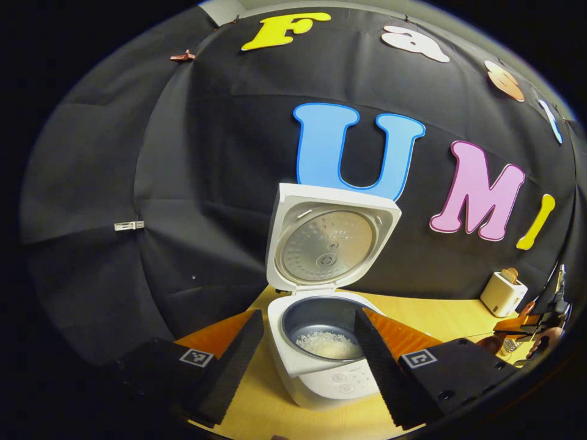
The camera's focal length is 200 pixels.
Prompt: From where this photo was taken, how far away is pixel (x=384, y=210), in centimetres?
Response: Approximately 32.8 centimetres.

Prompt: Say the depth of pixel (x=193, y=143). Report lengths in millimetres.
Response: Looks like 519 millimetres.

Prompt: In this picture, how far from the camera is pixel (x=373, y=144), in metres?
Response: Maybe 0.422 metres.

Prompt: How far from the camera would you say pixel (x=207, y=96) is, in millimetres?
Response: About 461 millimetres from the camera.

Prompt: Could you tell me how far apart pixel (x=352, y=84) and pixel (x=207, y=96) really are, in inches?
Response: The distance is about 16.9 inches.

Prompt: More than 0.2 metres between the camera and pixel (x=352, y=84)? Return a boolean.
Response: true

